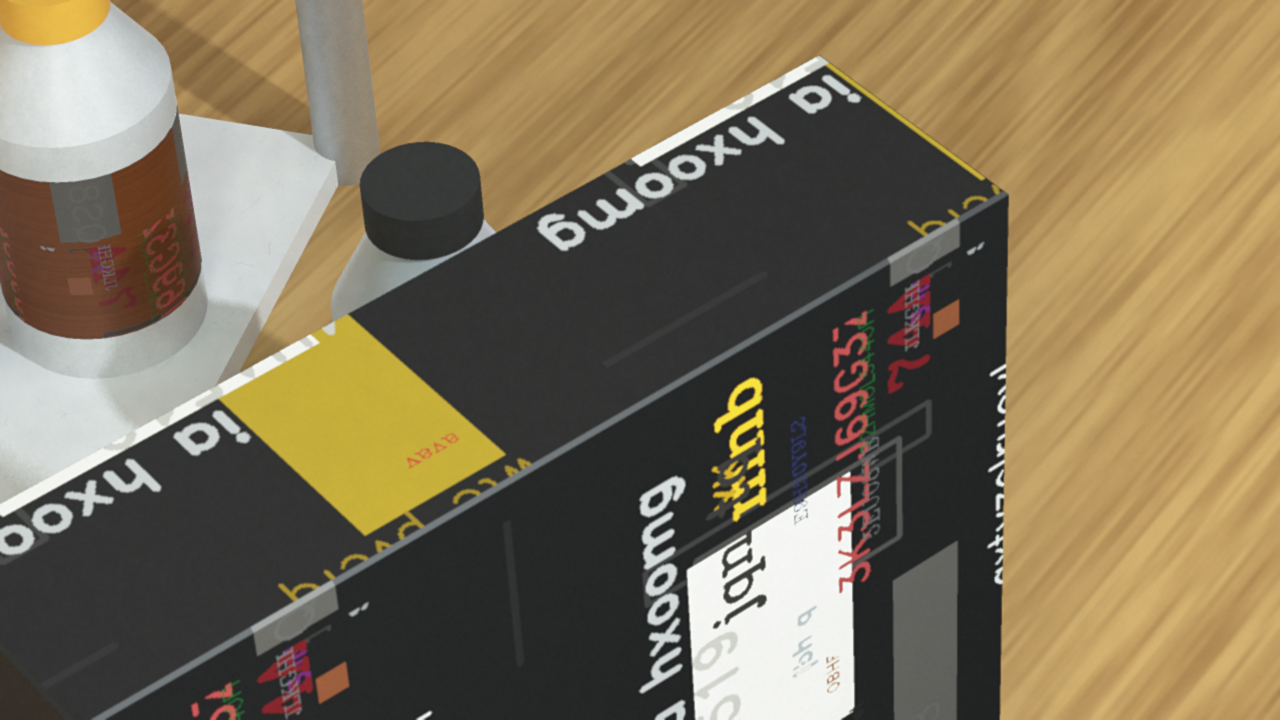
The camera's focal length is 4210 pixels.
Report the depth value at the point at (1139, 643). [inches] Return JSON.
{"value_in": 43.1}

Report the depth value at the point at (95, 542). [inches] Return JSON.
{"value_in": 29.3}

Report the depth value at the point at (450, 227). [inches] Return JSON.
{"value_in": 40.8}

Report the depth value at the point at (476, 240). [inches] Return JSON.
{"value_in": 41.4}

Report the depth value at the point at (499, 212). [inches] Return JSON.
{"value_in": 48.4}

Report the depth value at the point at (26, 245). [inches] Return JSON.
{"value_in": 45.0}

